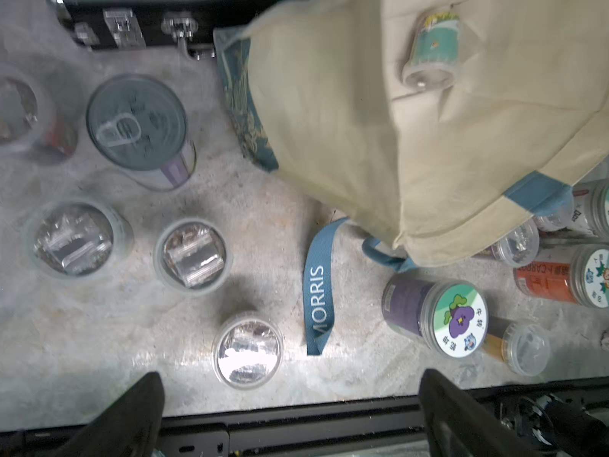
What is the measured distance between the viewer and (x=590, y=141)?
25.8cm

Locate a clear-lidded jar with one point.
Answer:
[247, 348]

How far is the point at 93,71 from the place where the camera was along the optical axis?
0.835 ft

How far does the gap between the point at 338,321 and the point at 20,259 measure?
13.51 inches

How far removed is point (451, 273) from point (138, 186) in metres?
0.429

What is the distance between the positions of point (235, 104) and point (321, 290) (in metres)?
0.221

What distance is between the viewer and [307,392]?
31.9 cm

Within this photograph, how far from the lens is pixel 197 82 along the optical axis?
0.286 meters

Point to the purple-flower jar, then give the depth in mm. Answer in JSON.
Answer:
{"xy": [456, 312], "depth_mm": 287}

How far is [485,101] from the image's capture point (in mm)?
328

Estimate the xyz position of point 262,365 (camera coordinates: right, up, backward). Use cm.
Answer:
(-4.1, -12.3, -24.2)

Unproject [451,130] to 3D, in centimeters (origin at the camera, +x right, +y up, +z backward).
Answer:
(18.6, 11.6, -33.8)

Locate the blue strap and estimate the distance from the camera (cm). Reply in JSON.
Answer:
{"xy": [319, 292], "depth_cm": 32.3}

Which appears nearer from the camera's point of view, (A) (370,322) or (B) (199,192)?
(B) (199,192)

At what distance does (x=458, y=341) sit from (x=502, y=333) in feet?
0.412

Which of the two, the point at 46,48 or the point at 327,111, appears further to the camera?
the point at 46,48

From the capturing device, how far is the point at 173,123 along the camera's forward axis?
207 millimetres

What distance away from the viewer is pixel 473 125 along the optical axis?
334 mm

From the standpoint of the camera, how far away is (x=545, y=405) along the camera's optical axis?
0.419 meters

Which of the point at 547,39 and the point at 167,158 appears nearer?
the point at 167,158
